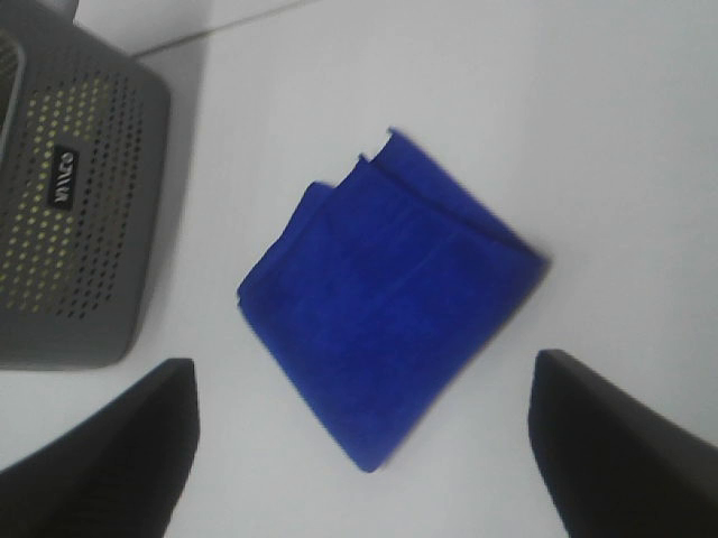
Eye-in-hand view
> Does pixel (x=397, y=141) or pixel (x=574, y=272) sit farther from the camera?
Pixel (x=397, y=141)
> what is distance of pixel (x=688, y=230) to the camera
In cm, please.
Roughly 31.7cm
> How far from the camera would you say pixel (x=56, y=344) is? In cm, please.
Roughly 44.0cm
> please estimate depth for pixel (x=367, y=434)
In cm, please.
Roughly 35.8cm
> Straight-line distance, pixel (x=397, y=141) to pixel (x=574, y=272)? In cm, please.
Roughly 15.5cm
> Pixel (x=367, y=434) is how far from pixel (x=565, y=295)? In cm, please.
Roughly 15.0cm
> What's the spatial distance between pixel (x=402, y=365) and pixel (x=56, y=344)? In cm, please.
Roughly 27.4cm
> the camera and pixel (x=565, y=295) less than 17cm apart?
No
